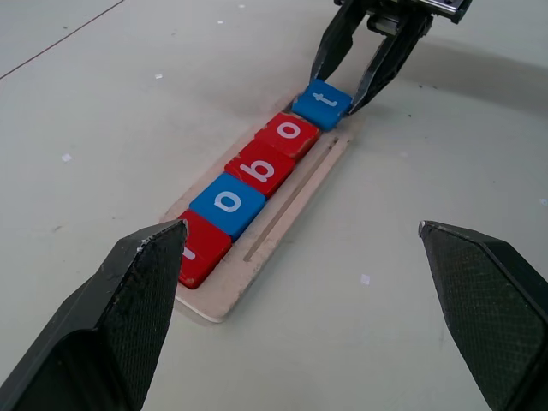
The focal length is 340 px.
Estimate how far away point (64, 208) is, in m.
0.190
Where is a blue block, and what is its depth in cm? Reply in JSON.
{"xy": [229, 203], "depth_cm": 18.8}
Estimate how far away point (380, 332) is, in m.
0.159
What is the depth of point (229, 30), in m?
0.300
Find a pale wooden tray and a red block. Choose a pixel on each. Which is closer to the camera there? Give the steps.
Pale wooden tray: pixel (216, 297), depth ≈ 16.3 cm
Red block: pixel (288, 133), depth ≈ 21.9 cm
Comparison: 16.3 < 21.9
Closer to the camera: pale wooden tray
